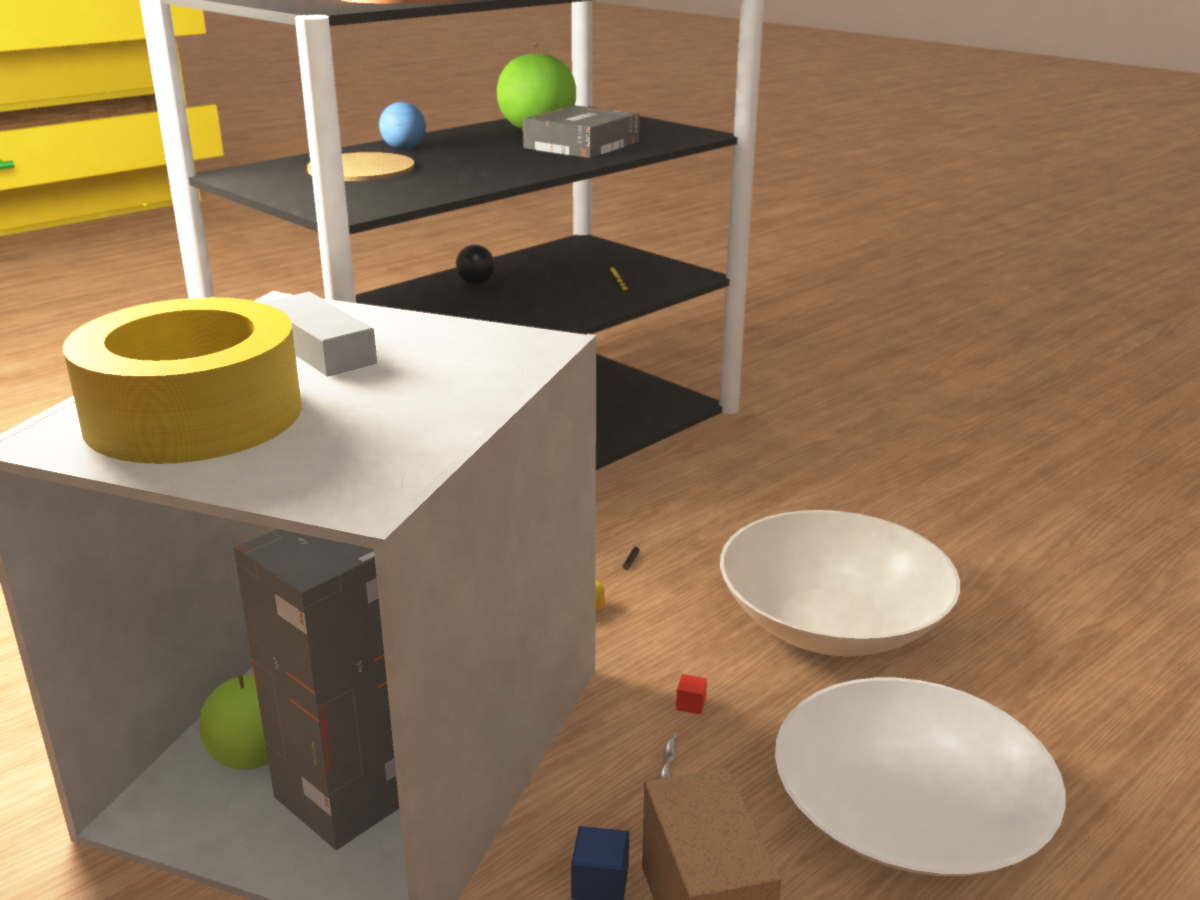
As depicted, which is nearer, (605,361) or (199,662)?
(199,662)

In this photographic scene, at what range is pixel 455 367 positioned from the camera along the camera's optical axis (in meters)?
0.698

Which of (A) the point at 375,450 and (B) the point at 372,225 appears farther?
(B) the point at 372,225

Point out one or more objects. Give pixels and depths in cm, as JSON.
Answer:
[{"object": "coaster", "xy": [373, 166], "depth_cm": 100.9}, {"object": "bowl", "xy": [839, 581], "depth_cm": 96.6}]

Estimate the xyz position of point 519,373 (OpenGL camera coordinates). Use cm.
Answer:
(-4.8, 4.6, -69.0)

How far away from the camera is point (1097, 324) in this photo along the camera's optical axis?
1.530m

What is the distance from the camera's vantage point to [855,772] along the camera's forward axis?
0.764 meters

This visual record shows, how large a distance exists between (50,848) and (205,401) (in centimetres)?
33.0

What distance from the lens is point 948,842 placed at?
709 millimetres

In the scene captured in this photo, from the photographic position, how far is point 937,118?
2.794 m

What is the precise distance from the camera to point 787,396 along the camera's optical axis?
4.325 ft

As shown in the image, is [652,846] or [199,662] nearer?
[652,846]

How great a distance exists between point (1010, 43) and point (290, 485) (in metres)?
3.851

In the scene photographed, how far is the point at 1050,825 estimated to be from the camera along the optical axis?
688 mm

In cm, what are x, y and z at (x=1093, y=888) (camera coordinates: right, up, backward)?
(29.1, -25.9, -68.3)

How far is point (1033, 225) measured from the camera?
195.6 cm

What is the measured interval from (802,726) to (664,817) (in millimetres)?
170

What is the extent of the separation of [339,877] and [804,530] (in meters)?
0.480
